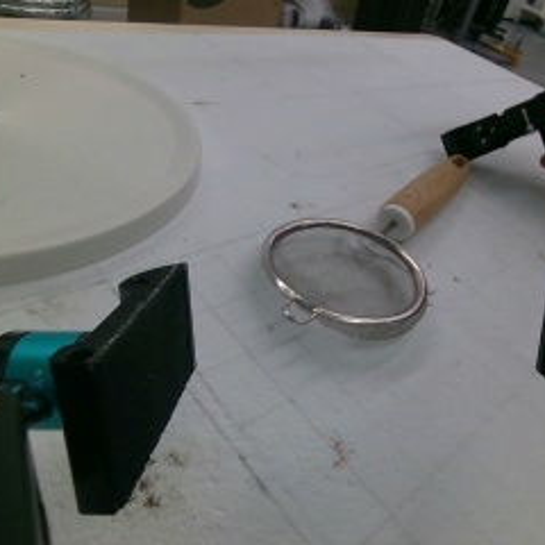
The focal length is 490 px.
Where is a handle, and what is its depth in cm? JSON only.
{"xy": [428, 191], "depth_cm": 27.2}
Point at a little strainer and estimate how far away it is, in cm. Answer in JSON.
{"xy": [346, 273], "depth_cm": 22.6}
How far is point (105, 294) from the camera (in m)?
0.179
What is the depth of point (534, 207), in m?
0.335
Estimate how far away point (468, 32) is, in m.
3.647
